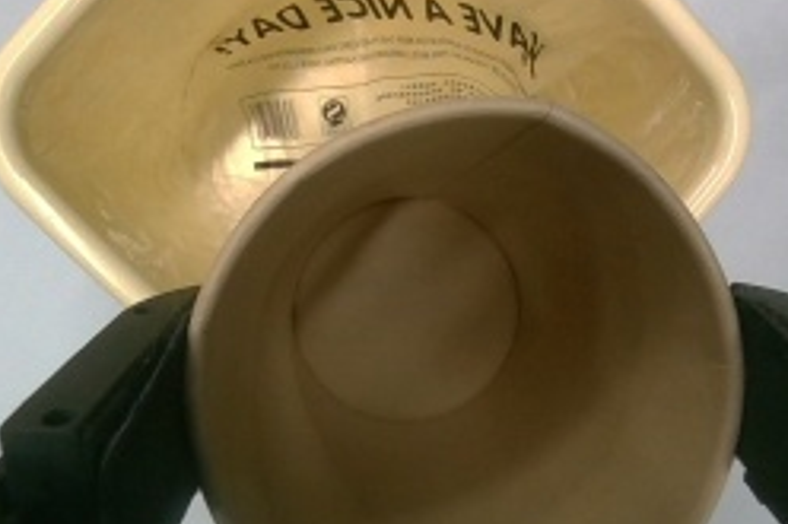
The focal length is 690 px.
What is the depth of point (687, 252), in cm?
8.0
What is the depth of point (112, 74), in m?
0.21
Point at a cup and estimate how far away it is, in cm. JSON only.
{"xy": [465, 379], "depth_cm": 15.6}
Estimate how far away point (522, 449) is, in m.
0.12
